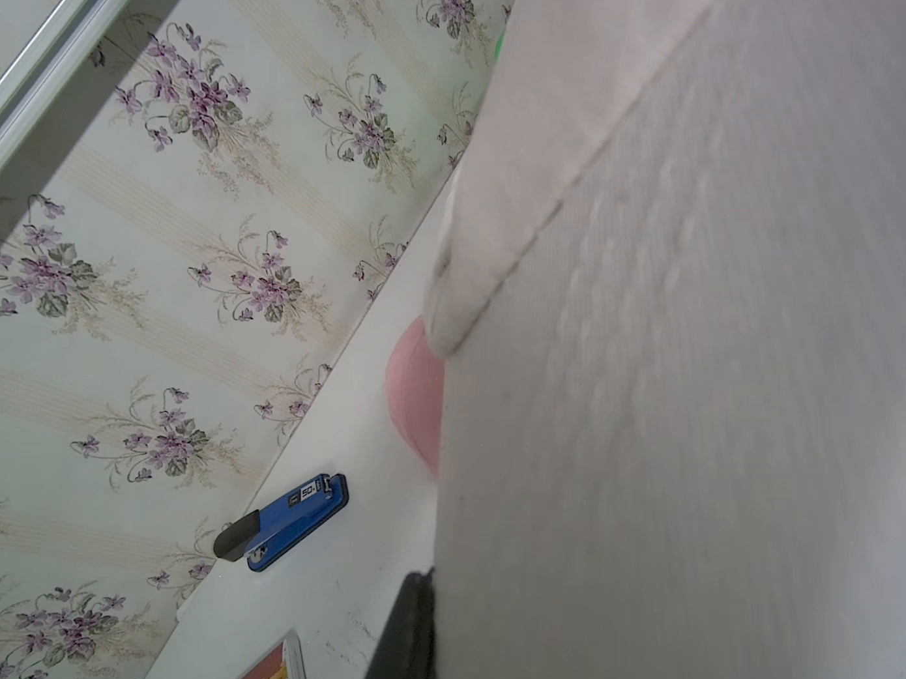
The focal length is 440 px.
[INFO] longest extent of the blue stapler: 15.2 cm
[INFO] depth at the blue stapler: 47.7 cm
